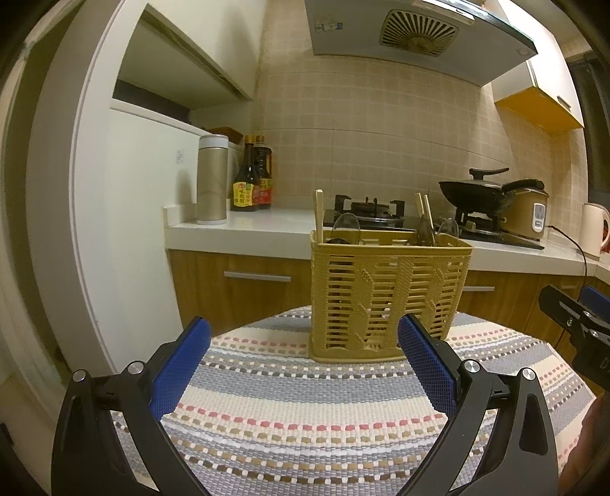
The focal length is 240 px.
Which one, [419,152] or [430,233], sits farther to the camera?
[419,152]

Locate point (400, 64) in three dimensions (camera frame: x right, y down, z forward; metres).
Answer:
(0.444, -0.875, 0.763)

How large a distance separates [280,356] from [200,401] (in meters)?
0.114

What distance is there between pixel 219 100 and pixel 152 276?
837mm

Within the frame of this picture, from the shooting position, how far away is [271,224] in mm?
500

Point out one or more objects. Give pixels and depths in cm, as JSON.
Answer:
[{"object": "tan slotted utensil basket", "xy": [385, 294], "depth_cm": 22.4}, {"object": "white fridge", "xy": [126, 229], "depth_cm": 33.3}, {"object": "striped mat", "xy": [305, 412], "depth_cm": 18.5}, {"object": "steel flask", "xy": [212, 179], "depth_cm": 45.7}]

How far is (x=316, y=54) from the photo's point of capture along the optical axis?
2.600 ft

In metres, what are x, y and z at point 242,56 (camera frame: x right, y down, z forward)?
(-0.247, -0.770, 0.656)

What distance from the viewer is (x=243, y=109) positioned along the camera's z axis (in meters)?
0.879

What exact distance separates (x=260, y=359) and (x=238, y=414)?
0.085m

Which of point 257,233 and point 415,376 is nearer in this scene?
point 415,376

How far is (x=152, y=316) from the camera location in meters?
0.413

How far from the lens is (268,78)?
0.849 metres

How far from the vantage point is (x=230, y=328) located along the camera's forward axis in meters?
0.511

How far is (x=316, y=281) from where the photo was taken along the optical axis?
0.750ft

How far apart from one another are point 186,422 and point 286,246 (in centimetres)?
33.2

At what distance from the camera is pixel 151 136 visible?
0.356m

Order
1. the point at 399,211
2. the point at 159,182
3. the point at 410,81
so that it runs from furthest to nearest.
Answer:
the point at 410,81 → the point at 399,211 → the point at 159,182
